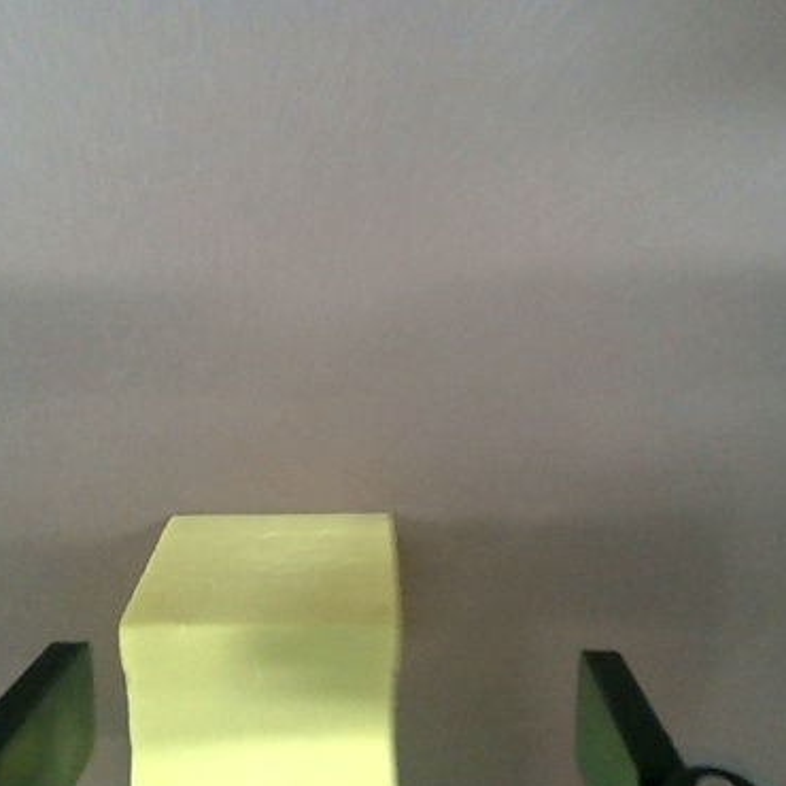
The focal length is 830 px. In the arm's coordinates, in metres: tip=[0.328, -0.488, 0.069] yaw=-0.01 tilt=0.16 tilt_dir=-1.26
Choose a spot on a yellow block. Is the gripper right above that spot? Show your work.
Yellow block: at (262, 621)
Where the gripper would land: (337, 639)
Gap right in the image ≈ -0.016 m
Gap up in the image ≈ 0.005 m
Image right, in the arm's axes = (cos(yaw), sin(yaw)) = (cos(-0.01), sin(-0.01)) = (1.000, -0.010)
Image up, in the arm's axes = (-sin(yaw), cos(yaw)) = (0.010, 1.000)
Move = gap right × image right + gap up × image up = -0.016 × (1.000, -0.010) + 0.005 × (0.010, 1.000) = (-0.016, 0.005) m
Goal = tip + move = (0.328, -0.488) + (-0.016, 0.005) = (0.312, -0.483) m
Distance to move = √((-0.016)² + 0.005²) = 0.017 m
Lined up (within 0.02 m)? 0.017 < 0.02, so yes
